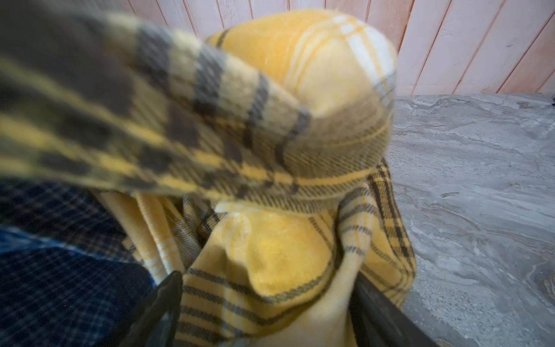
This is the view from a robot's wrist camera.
From where this photo was taken, how far away is pixel (469, 238)? Tell me briefly.
Pixel (469, 238) lies at roughly 236 mm from the camera.
Tell me whether pixel (438, 287) is closer to the camera than pixel (442, 112).
Yes
How far are pixel (442, 112) and pixel (469, 238) from each other? Tell me briefly.
distance from pixel (442, 112) to pixel (469, 238) is roughly 224 mm
What is the distance between the camera and pixel (406, 200)? Tell me briefly.
From where the picture was taken, pixel (406, 200) is about 276 mm away.
Depth estimate for pixel (448, 158), please. Tell me briefly.
Along the camera's viewing axis, pixel (448, 158) is 300 mm out.
I need to know: is pixel (384, 27) nearer the camera than pixel (490, 337) is?
No
Work out how far pixel (438, 287) is from pixel (406, 200). Tell me briefly.
A straight line from pixel (438, 287) to pixel (406, 200) would be 101 mm long.
